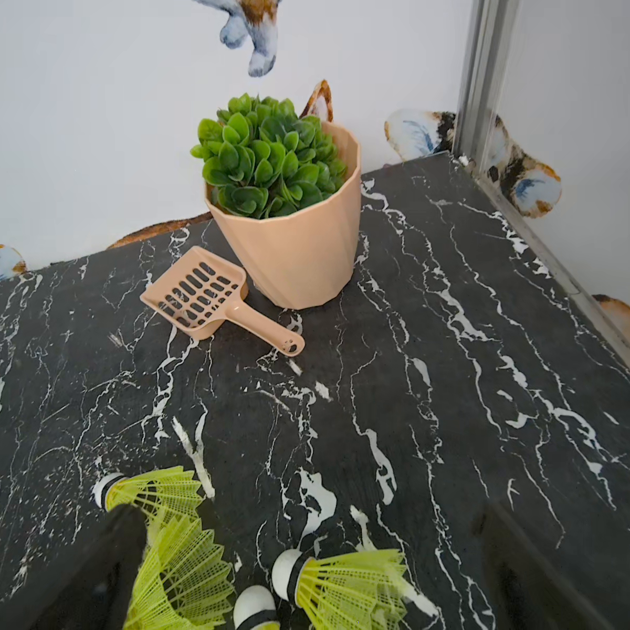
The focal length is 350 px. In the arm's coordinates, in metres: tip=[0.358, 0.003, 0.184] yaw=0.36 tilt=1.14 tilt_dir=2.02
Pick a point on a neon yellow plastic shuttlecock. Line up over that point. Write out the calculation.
Neon yellow plastic shuttlecock: at (184, 589)
Going straight down, the gripper lands at: (356, 571)
Error right in the image: about -0.123 m
Error up in the image: about -0.005 m
Image right, in the arm's axes = (cos(yaw), sin(yaw)) = (cos(0.36), sin(0.36)) = (0.936, 0.352)
Image up, in the arm's axes = (-sin(yaw), cos(yaw)) = (-0.352, 0.936)
Move = error right * image right + error up * image up = -0.123 * (0.936, 0.352) + (-0.005) * (-0.352, 0.936) = (-0.113, -0.048) m
New position = tip + move = (0.358, 0.003) + (-0.113, -0.048) = (0.245, -0.045) m
Distance to move = sqrt((-0.113)^2 + (-0.048)^2) = 0.123 m
Lined up before moving (within 0.02 m)? 0.123 >= 0.02, so no
